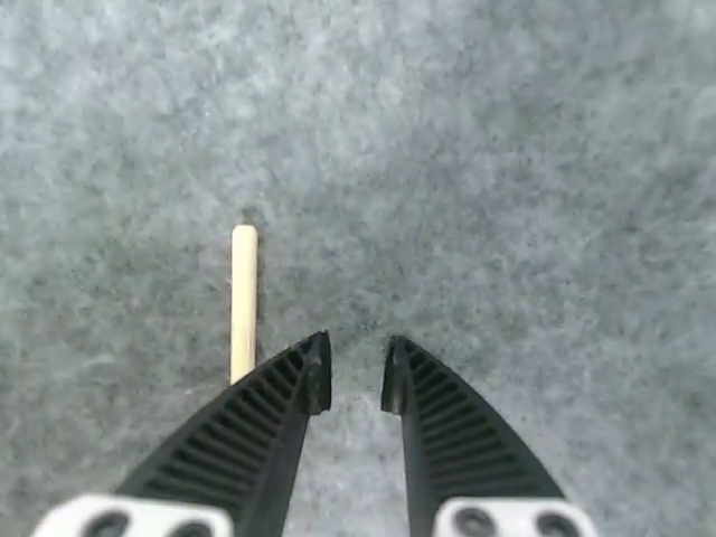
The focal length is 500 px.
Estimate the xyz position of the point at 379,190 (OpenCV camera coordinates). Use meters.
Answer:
(0.003, -0.018, 0.118)

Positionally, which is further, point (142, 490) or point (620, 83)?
point (620, 83)

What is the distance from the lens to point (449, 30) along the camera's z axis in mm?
112

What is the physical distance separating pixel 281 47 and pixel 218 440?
0.282 ft

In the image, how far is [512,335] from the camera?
0.389ft

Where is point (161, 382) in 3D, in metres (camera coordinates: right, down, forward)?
(-0.054, 0.030, 0.133)

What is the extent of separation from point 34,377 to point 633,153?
0.16 m

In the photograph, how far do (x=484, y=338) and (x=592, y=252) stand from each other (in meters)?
0.03

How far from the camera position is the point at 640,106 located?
10.9 cm

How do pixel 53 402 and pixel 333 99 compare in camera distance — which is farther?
pixel 53 402

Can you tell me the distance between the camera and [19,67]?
0.412 ft

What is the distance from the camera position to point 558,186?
0.371 ft

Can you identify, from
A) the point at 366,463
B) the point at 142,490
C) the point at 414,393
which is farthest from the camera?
the point at 366,463

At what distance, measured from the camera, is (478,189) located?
11.5 centimetres

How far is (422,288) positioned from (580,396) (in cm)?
4.4

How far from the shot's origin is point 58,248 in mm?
131

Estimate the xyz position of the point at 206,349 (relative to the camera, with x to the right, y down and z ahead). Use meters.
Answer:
(-0.042, 0.021, 0.130)

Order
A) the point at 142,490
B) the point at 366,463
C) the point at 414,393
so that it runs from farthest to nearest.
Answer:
the point at 366,463
the point at 414,393
the point at 142,490

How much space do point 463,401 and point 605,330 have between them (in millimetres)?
39

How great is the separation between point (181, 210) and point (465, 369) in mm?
80

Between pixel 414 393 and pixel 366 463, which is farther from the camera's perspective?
pixel 366 463

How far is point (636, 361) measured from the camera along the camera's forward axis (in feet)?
0.38

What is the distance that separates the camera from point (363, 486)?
128 millimetres
